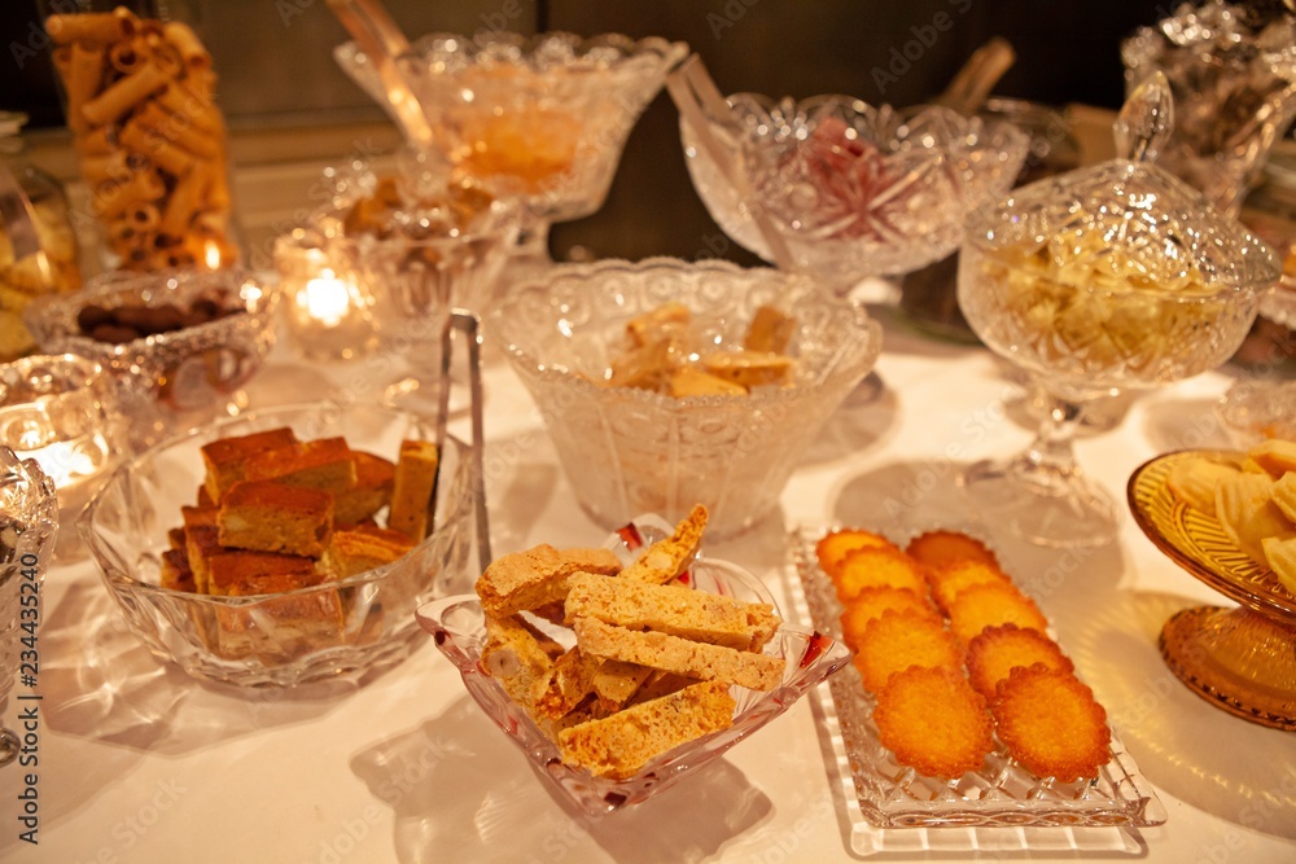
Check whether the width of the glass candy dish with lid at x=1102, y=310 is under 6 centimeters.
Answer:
No.
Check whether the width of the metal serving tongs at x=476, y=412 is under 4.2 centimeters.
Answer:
Yes.
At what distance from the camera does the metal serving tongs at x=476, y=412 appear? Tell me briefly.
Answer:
Roughly 48.2 centimeters from the viewpoint.
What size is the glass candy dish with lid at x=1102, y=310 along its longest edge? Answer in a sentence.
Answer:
It comes to about 22.9 centimeters.
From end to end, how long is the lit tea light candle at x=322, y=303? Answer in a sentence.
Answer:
That's around 8.7 centimeters.
